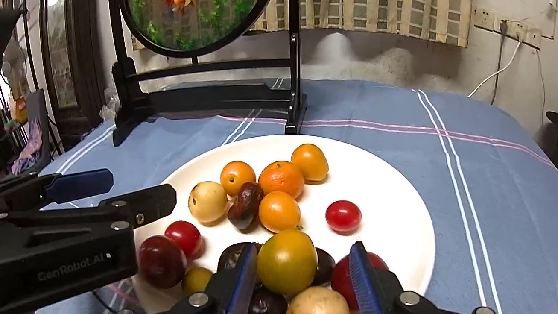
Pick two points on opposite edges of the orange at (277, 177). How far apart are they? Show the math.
Real size ≈ 4.2 cm
Endpoints: (259, 175), (303, 181)
Apparent size = √((303 − 259)² + (181 − 175)²) = 44 px
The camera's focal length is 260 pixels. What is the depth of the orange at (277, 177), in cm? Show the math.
Depth = focal length × real size / apparent size = 260 × 4.2 / 44 = 24.8 cm
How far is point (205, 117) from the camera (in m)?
0.436
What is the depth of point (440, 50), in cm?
80.1
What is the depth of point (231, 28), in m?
0.335
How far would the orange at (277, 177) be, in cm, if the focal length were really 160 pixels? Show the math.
Depth = focal length × real size / apparent size = 160 × 4.2 / 44 = 15.3 cm
